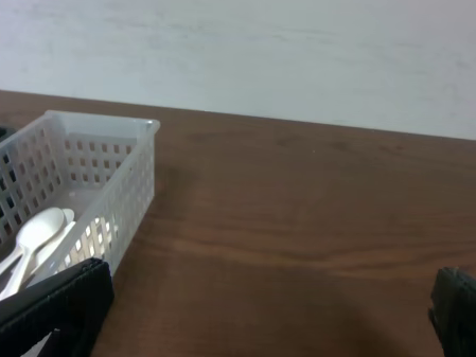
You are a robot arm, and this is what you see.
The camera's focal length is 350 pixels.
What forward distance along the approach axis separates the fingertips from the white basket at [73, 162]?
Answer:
0.272 m
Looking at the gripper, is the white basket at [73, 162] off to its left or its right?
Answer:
Left
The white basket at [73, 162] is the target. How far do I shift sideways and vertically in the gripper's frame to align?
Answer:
Left by 0.219 m, then down by 0.084 m
